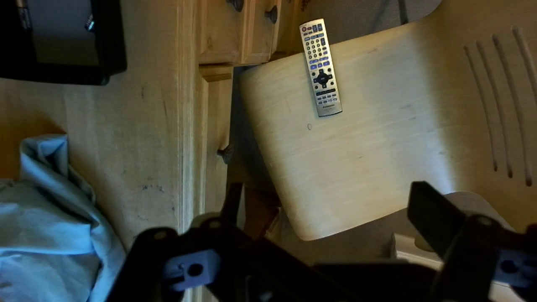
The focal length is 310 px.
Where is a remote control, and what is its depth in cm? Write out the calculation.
Location: (312, 28)
Edges: (310, 21), (330, 114)
Size in the image = √((330 − 310)² + (114 − 21)²) = 95 px
Real size ≈ 19.3 cm
Distance from the camera = focal length × real size ÷ size in the image = 310 × 19.3 ÷ 95 = 63.0 cm
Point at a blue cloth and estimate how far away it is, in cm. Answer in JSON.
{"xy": [62, 252], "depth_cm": 38.1}
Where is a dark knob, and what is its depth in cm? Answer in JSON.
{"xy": [271, 14], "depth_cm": 57.5}
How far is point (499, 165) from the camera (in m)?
0.47
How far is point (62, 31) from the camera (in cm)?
37.9
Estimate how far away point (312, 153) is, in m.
0.70
